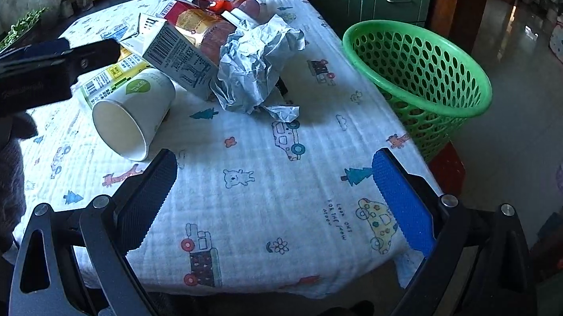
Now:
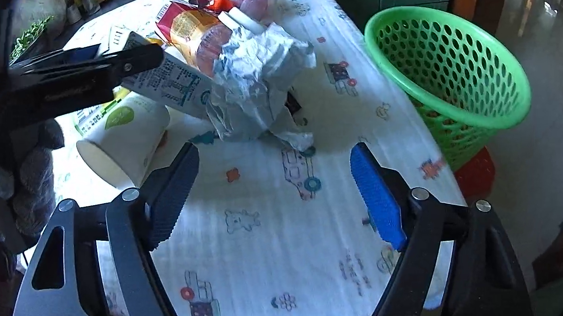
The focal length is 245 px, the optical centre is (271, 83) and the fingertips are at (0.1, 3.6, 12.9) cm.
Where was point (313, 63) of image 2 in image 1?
[303, 46]
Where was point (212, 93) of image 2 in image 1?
[219, 72]
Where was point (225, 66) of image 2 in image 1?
[232, 49]
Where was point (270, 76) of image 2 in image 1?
[269, 55]
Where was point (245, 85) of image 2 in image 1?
[248, 63]
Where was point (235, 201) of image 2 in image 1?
[232, 162]
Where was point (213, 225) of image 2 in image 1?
[213, 181]
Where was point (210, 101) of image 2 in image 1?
[217, 77]
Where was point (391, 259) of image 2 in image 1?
[367, 208]
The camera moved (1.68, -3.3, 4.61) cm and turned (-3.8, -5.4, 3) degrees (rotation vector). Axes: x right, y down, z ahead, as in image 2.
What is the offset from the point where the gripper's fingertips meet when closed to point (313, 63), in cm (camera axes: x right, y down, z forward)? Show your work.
In image 1: (303, 46)
Lens distortion: small
Without the rotation = (303, 46) rotated by (3.8, 5.4, -3) degrees = (325, 26)
Parallax in y = 26 - 63 = -37 px
Pixels from centre = 26 - 83 = -57 px
Depth = (focal length · move down - pixels from centre · move ahead) / parallax = (245 · (-3.3) - (-57) · 4.61) / (-37) = (-808.5 - (-262.77)) / (-37) = -545.73 / (-37) = 14.7 cm
Right of the camera = (x - centre x) · depth / focal length = (313 - 271) · 14.7 / 245 = 2.5 cm
Down from the camera = (y - centre y) · depth / focal length = (63 - 83) · 14.7 / 245 = -1.2 cm
From the fingertips = (right, down, depth) - fingertips = (2.5, -1.2, 14.7) - (0.1, 3.6, 12.9) = (2.4, -4.8, 1.8) cm
Would closing now pinch that exact spot? no
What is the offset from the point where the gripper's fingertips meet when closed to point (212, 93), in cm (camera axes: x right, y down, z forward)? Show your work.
In image 1: (219, 72)
Lens distortion: small
Without the rotation = (219, 72) rotated by (3.8, 5.4, -3) degrees = (242, 58)
Parallax in y = 58 - 93 = -35 px
Pixels from centre = 58 - 83 = -25 px
Depth = (focal length · move down - pixels from centre · move ahead) / parallax = (245 · (-3.3) - (-25) · 4.61) / (-35) = (-808.5 - (-115.25)) / (-35) = -693.25 / (-35) = 19.8 cm
Right of the camera ≈ -4.9 cm
Down from the camera ≈ 0.9 cm
From the fingertips = (right, down, depth) - fingertips = (-4.9, 0.9, 19.8) - (0.1, 3.6, 12.9) = (-5.0, -2.7, 6.9) cm
Would closing now pinch that exact spot? no
